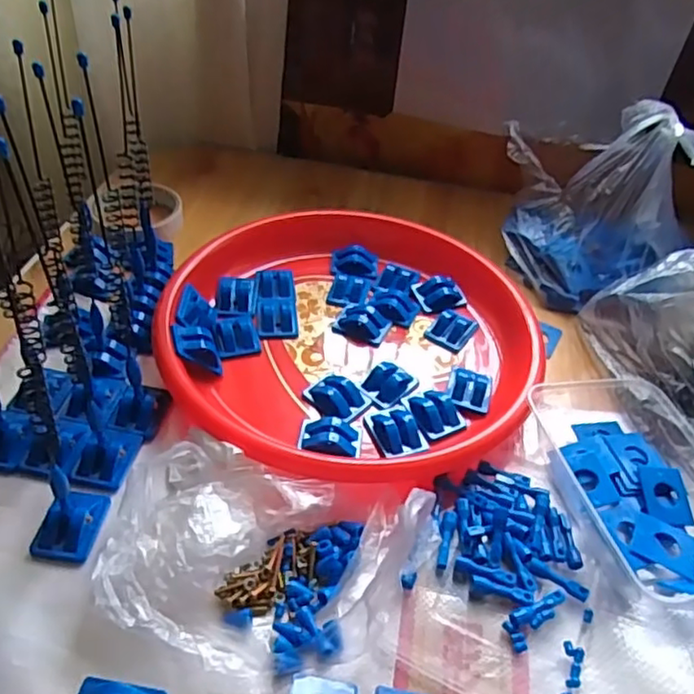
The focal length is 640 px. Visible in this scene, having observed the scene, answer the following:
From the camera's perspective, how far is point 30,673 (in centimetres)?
32.9

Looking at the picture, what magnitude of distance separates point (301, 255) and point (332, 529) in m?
0.299

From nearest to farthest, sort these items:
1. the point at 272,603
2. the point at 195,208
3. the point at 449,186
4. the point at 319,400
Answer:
1. the point at 272,603
2. the point at 319,400
3. the point at 195,208
4. the point at 449,186

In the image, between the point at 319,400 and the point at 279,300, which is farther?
the point at 279,300

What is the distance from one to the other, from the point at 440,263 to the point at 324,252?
0.111 m

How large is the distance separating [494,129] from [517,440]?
44.1 cm

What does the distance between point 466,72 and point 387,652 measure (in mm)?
638

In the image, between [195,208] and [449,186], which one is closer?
[195,208]

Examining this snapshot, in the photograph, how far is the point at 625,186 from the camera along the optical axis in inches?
21.93

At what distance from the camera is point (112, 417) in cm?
45.1

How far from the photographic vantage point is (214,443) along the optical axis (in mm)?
418

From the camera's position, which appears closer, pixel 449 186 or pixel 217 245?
pixel 217 245

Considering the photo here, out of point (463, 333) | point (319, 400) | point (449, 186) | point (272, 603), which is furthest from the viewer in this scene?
point (449, 186)

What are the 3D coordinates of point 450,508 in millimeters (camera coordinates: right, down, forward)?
(68, 105, 418)

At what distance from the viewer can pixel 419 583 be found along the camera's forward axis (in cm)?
39.2

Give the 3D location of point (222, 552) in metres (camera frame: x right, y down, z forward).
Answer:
(-0.070, 0.116, 0.361)

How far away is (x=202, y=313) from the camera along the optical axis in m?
0.521

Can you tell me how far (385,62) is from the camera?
70.7cm

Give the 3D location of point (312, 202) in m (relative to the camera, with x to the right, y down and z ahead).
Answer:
(-0.038, -0.157, 0.697)

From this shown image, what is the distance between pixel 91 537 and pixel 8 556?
4.6 centimetres

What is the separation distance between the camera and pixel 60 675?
33.1cm

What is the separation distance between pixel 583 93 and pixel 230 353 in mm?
479

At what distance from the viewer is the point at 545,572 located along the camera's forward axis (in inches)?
15.53
